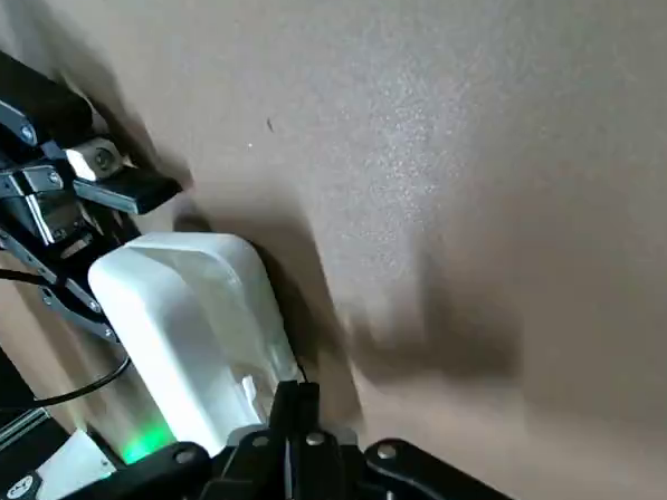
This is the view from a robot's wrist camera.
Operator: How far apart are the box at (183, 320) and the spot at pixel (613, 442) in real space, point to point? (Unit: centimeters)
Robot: about 12.7 cm
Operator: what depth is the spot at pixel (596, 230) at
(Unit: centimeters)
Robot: about 8.8 cm
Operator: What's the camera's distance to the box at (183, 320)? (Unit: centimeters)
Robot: about 14.2 cm
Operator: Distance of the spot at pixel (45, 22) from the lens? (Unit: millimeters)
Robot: about 181 mm
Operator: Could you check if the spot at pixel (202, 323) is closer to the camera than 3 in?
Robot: nope
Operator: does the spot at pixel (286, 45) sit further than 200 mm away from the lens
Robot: nope
